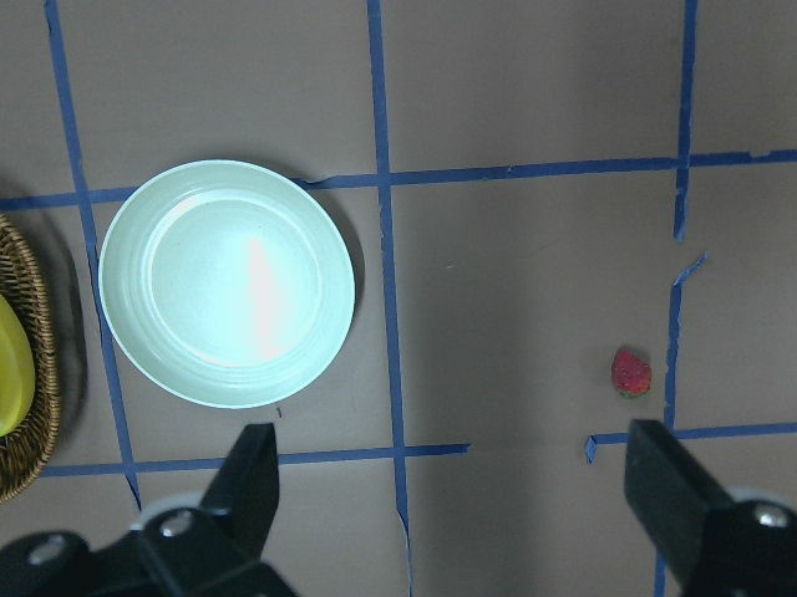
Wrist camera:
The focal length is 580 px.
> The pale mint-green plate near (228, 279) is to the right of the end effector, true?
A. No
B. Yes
A.
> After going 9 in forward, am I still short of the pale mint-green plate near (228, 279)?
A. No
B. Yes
B.
